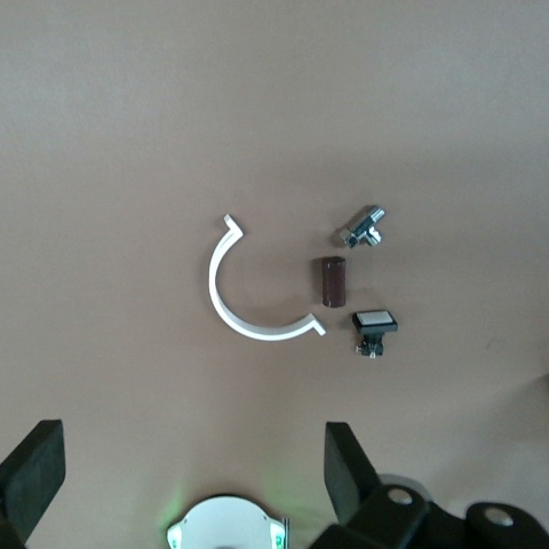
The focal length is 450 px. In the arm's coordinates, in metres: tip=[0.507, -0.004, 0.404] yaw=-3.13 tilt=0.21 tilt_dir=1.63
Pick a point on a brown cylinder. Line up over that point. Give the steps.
Brown cylinder: at (334, 265)
Going straight down, the gripper lands at: (209, 232)
Error right in the image ≈ 0.154 m
Error up in the image ≈ -0.041 m
Image right, in the arm's axes = (cos(yaw), sin(yaw)) = (cos(-3.13), sin(-3.13)) = (-1.000, -0.012)
Image up, in the arm's axes = (-sin(yaw), cos(yaw)) = (0.012, -1.000)
Move = error right × image right + error up × image up = 0.154 × (-1.000, -0.012) + (-0.041) × (0.012, -1.000) = (-0.154, 0.039) m
Target = tip + move = (0.507, -0.004) + (-0.154, 0.039) = (0.353, 0.035) m
Length of the move = √((-0.154)² + 0.039²) = 0.159 m
Lined up before the move (within 0.02 m)? 0.159 ≥ 0.02, so no
